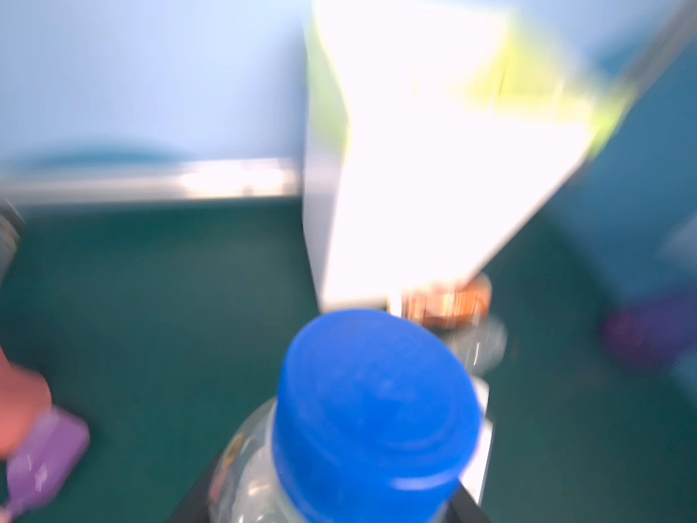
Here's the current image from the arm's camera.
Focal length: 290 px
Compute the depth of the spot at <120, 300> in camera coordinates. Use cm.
~41.9 centimeters
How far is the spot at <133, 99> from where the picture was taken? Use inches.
~16.5 inches
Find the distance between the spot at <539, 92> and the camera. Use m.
~0.384 meters
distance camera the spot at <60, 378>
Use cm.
~34.7 centimeters
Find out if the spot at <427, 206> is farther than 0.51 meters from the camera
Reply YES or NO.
NO
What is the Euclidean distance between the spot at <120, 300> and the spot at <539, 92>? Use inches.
~24.7 inches
